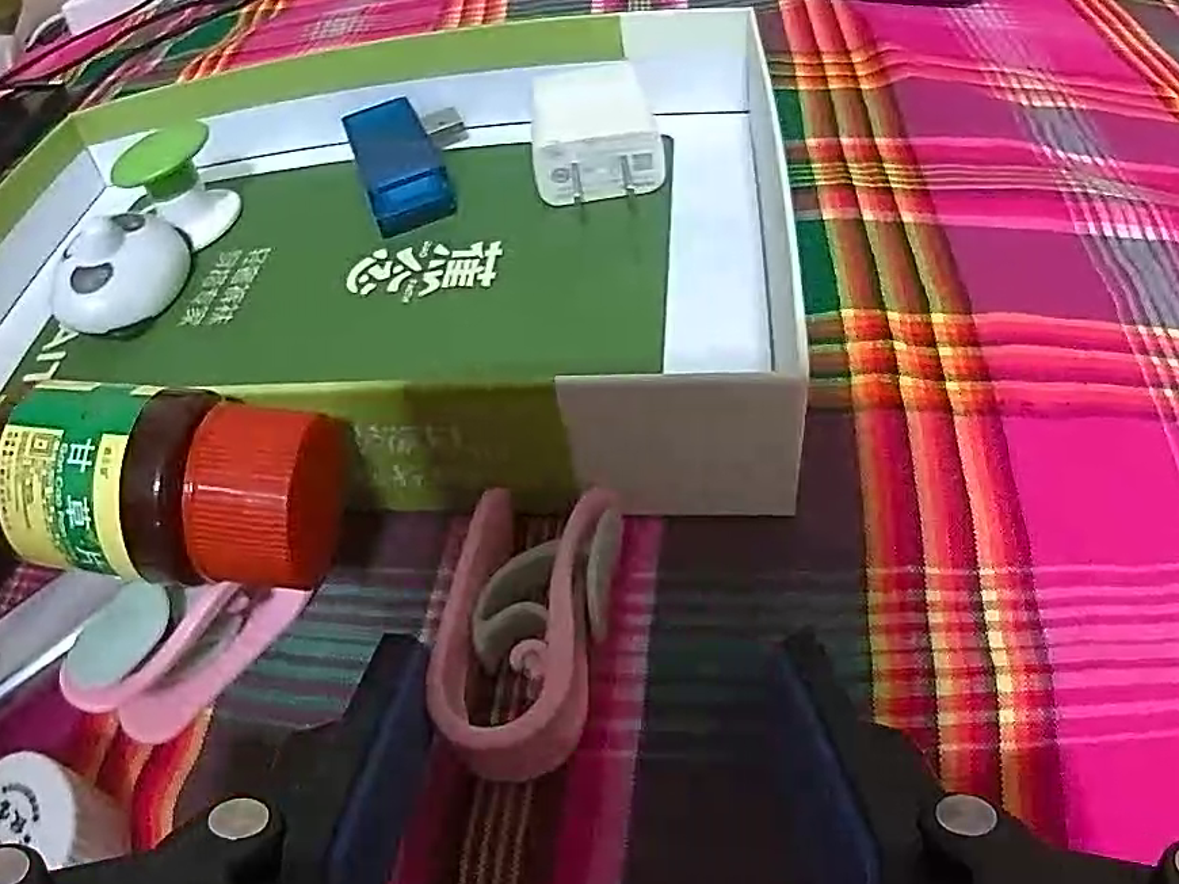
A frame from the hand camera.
Question: What distance separates the blue USB stick at (x=399, y=163) from the camera?
Options: 8.0 cm | 12.9 cm | 33.2 cm | 20.7 cm
Answer: 20.7 cm

Question: Jaw opening for the blue USB stick at (x=399, y=163)?
Answer: 2.2 cm

